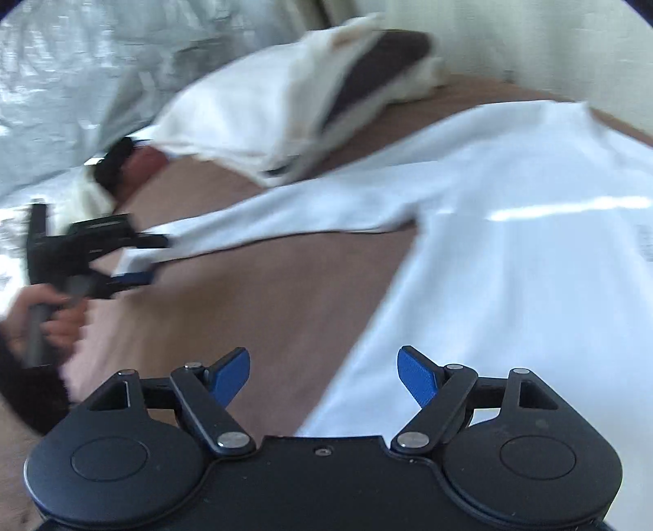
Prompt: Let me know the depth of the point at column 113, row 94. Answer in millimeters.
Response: 578 millimeters

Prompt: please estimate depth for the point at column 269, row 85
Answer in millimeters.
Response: 263 millimeters

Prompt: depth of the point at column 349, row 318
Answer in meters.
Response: 0.223 meters

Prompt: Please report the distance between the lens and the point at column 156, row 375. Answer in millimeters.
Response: 251 millimeters

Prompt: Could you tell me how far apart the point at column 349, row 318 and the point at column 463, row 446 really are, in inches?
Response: 6.8 inches

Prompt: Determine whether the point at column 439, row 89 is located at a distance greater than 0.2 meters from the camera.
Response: yes

